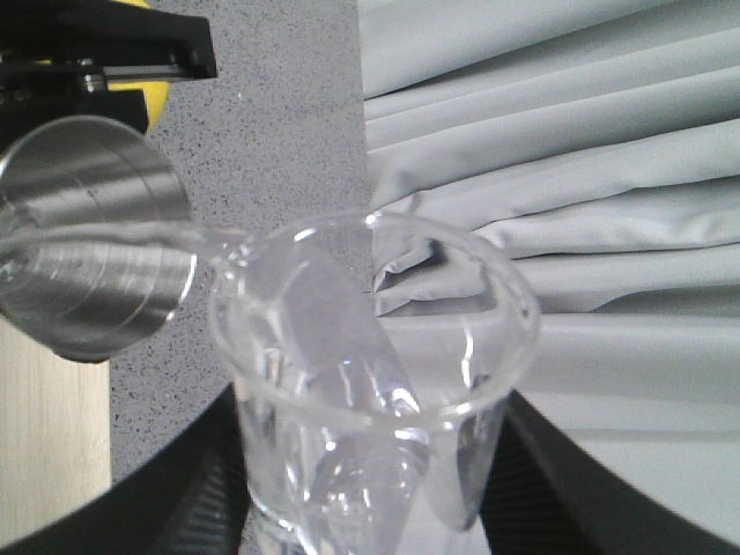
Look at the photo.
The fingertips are 22.3 centimetres off the table.
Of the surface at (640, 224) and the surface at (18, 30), the surface at (18, 30) is lower.
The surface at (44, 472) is 1.7 centimetres above the table.
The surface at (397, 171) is 3.6 centimetres above the table.
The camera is 27.9 centimetres above the table.
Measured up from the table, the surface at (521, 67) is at 16.1 centimetres.
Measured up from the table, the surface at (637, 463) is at 23.3 centimetres.
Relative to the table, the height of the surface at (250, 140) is 0.0 centimetres.
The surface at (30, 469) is 1.7 centimetres above the table.
